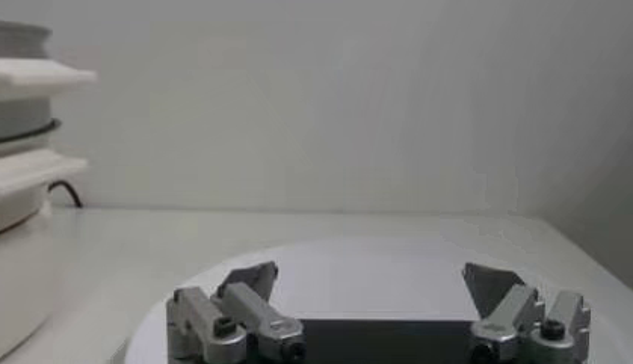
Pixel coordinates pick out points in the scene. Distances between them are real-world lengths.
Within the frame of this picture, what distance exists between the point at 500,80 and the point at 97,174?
1.774 ft

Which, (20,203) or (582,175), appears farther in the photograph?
(582,175)

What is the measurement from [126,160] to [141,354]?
1.331 ft

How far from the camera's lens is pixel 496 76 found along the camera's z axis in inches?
23.96

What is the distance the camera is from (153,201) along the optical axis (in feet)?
2.225

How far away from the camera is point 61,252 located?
0.534 metres

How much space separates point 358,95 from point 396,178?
12.0 cm

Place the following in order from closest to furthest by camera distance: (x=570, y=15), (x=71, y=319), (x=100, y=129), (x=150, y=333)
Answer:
(x=150, y=333), (x=71, y=319), (x=570, y=15), (x=100, y=129)

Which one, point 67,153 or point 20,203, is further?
point 67,153

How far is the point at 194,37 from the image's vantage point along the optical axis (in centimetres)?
62.7

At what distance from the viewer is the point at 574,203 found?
2.118 ft

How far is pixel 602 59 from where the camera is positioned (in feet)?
1.954

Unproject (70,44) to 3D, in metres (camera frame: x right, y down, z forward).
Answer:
(-0.315, -0.177, 0.643)

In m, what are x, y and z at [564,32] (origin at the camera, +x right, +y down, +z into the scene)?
(0.310, -0.187, 0.590)

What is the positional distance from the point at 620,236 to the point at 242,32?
1.882ft

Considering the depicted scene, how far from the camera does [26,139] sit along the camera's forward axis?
1.094ft

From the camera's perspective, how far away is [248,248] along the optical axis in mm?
548

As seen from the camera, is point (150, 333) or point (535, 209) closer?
point (150, 333)

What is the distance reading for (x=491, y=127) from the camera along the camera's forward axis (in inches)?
24.63

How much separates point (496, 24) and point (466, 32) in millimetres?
39

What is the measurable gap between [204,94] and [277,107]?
9.4 cm

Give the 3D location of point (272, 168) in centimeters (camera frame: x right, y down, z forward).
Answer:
(-5.7, -1.9, 65.6)

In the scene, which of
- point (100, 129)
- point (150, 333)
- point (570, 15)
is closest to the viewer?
point (150, 333)
